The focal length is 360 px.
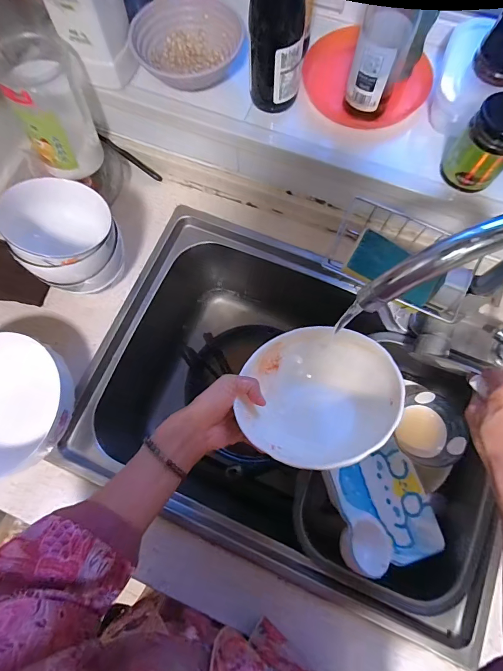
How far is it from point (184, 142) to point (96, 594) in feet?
1.993

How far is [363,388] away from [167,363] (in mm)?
431

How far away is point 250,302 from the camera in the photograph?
29.80 inches

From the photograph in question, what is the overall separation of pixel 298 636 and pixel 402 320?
450 mm

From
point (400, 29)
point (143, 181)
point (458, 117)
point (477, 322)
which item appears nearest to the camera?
point (400, 29)

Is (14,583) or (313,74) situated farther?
(313,74)

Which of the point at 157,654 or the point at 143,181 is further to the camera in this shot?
the point at 143,181

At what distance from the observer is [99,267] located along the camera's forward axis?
48.3 centimetres

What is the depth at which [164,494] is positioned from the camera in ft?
1.230

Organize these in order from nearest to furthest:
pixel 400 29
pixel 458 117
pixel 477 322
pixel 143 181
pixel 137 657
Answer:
pixel 137 657 < pixel 400 29 < pixel 458 117 < pixel 477 322 < pixel 143 181

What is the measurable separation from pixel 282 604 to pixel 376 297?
1.362 feet

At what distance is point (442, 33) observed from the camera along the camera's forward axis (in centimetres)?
53.5

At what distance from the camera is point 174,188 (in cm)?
64.7

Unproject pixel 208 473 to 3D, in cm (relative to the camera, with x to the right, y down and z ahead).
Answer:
(-8.1, 26.2, 69.4)

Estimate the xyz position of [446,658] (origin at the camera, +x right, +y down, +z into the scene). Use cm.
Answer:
(23.1, 38.2, 43.9)

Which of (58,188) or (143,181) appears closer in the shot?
(58,188)

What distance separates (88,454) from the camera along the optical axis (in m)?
0.550

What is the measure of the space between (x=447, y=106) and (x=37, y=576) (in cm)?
70.9

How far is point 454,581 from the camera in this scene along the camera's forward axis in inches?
18.85

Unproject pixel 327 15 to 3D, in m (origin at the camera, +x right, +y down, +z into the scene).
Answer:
(0.121, -0.508, 0.574)

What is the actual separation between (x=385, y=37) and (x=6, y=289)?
69.5 cm

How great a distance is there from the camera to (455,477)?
55.2cm

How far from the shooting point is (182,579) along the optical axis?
1.516 ft
